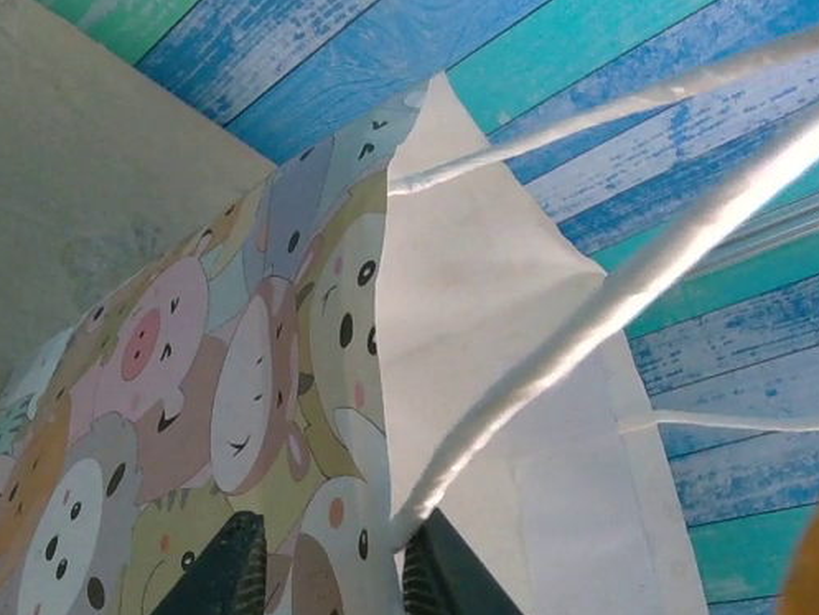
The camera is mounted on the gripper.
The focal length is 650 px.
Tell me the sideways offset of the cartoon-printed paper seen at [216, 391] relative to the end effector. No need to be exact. left 3cm
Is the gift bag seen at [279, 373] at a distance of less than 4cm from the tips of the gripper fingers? no
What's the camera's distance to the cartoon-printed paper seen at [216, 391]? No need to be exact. 17cm
